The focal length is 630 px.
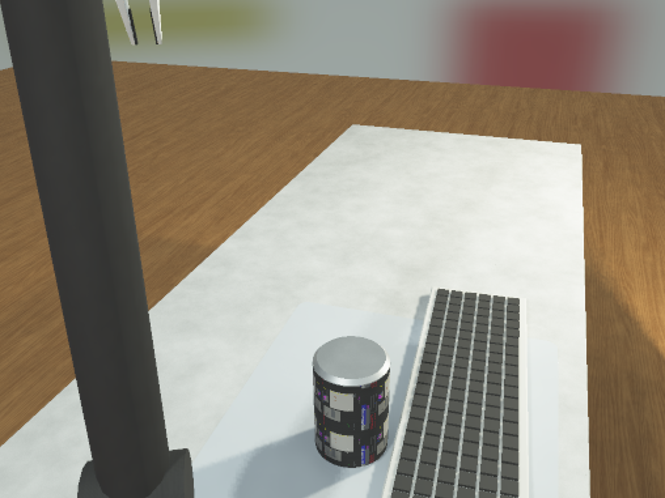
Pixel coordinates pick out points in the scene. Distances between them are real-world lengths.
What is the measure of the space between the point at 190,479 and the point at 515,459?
328 mm

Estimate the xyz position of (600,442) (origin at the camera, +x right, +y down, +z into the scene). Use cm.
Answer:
(64.4, 46.6, 151.6)

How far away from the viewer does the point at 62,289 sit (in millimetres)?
333

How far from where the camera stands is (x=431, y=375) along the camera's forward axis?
71.6cm

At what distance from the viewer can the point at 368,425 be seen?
23.37 inches

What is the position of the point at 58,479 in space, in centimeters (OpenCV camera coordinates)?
(-26.5, 22.2, 61.5)

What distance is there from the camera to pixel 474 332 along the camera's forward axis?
0.793 meters

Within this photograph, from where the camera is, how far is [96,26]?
0.963ft

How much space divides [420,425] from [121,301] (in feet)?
1.315

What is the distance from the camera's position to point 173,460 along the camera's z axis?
402mm

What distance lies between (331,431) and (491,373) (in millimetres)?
219

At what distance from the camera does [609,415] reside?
159.8cm

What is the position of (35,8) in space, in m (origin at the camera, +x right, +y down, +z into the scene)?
(-0.131, -0.107, 0.276)

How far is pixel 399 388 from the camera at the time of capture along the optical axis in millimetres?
722

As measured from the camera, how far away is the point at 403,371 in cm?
74.9

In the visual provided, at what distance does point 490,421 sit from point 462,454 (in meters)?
0.056
